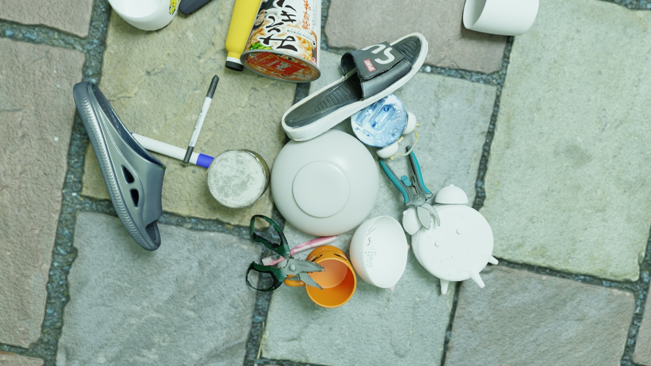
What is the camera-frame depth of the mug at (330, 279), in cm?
74.3
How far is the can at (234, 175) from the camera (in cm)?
73.7
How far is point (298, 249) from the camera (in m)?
0.77
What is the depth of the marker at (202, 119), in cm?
74.8
